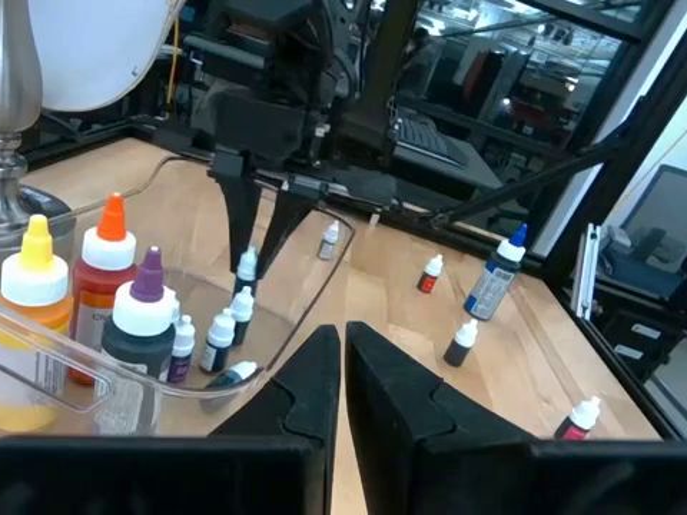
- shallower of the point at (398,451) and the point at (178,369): The point at (398,451)
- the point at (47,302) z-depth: 20.4 centimeters
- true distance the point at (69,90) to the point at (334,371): 33.0 centimeters
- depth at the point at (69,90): 31.0 centimeters
